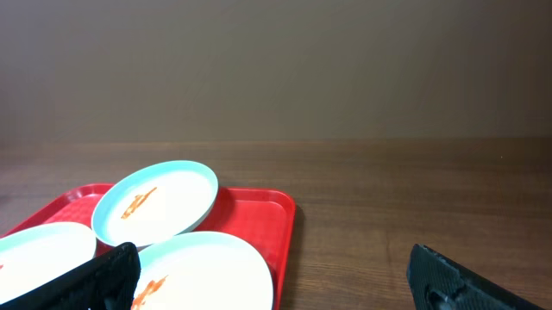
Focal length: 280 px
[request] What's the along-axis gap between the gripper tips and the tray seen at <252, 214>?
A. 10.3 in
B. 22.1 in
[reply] A
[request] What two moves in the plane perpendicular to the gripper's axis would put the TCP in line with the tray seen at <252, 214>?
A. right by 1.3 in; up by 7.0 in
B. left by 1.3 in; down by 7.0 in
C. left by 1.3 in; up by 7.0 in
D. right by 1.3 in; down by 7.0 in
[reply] B
